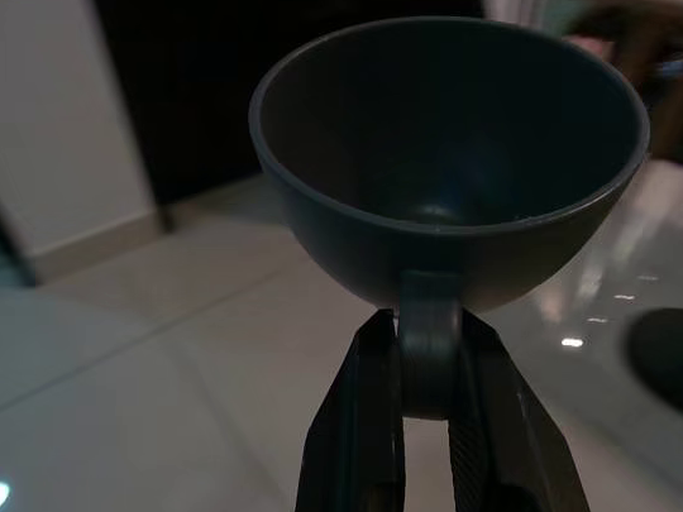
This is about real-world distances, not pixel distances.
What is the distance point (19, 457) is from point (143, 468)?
0.223m

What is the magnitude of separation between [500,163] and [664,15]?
943mm

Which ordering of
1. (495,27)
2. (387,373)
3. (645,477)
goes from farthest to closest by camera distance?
(645,477), (495,27), (387,373)

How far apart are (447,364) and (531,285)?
0.028 m

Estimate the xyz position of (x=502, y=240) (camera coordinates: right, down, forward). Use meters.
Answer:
(0.026, -0.003, 0.083)

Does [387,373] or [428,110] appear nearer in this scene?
[387,373]

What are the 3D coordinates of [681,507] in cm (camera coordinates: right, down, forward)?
(53.8, 39.9, 79.7)

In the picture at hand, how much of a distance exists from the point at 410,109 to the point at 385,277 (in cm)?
7.4

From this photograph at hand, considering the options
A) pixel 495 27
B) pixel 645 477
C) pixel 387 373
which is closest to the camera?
pixel 387 373

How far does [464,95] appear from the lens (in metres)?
0.148

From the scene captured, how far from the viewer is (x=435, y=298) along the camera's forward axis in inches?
3.52

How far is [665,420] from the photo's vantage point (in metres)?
0.900

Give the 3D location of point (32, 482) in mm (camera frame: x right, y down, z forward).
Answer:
(-515, 377, 875)

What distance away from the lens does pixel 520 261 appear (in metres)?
0.089

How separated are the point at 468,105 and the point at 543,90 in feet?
0.077

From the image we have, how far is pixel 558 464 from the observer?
6.8cm

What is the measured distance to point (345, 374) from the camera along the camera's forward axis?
0.268 ft

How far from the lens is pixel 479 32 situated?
5.24 inches

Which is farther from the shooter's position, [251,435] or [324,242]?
[251,435]

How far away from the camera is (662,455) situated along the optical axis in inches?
33.51

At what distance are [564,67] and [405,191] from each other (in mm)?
61

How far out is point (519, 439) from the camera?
0.227 feet

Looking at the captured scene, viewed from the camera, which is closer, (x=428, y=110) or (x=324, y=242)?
(x=324, y=242)
